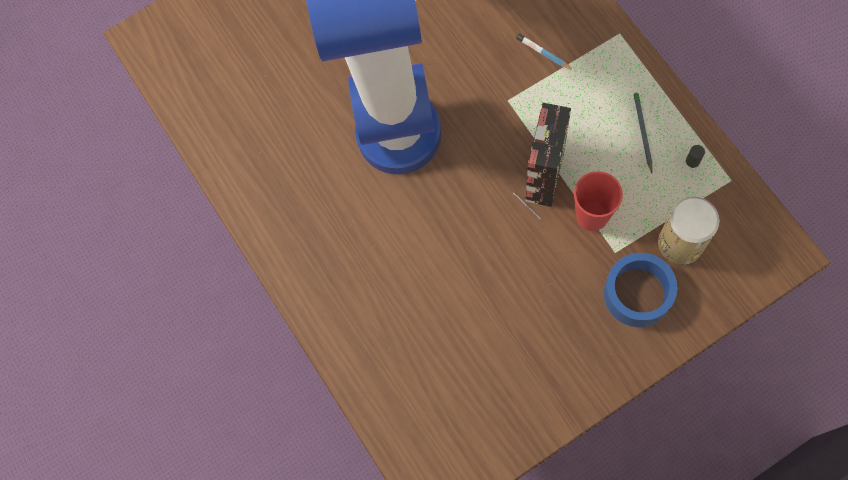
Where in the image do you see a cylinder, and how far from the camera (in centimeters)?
(695, 156), 153.9 centimeters

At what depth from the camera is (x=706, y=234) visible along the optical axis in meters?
1.421

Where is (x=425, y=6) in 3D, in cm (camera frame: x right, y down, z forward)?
(0.2, -37.3, 168.4)

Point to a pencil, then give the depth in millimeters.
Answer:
(543, 51), 1636 millimeters

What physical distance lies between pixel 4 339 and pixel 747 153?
64.49 inches

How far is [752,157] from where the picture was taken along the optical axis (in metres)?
2.254

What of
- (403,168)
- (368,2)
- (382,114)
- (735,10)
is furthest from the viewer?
(735,10)

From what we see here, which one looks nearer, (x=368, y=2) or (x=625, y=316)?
(x=368, y=2)

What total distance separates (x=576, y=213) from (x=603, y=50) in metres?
0.285

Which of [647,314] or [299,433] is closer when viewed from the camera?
[647,314]

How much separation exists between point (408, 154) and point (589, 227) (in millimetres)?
289

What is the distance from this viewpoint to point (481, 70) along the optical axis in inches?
64.80

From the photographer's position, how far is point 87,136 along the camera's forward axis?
7.800 feet

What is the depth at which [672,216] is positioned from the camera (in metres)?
1.433

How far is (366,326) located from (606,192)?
1.309 feet

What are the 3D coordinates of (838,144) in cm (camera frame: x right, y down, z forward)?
(88.4, -20.4, 224.9)

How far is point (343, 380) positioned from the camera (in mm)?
1522

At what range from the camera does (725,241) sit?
154.1cm

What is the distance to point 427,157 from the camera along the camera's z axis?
5.198 ft
